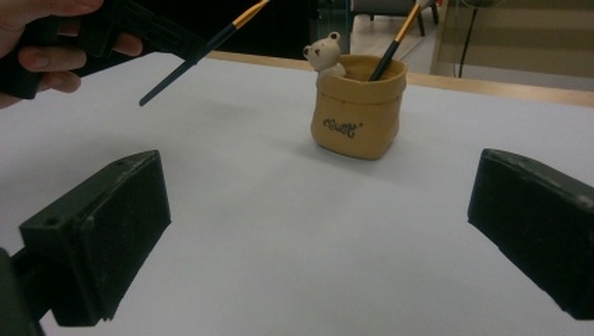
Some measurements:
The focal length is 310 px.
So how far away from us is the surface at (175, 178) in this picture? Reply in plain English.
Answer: Roughly 11.5 inches.
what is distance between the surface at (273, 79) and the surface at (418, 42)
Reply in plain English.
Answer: Close to 110.0 inches.
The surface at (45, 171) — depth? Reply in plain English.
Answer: That's 12.9 inches.
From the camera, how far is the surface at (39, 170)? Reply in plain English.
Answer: Roughly 13.0 inches.
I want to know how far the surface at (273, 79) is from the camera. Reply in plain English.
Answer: I'd estimate 19.1 inches.
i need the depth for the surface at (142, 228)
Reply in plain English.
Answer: The depth is 3.0 inches.
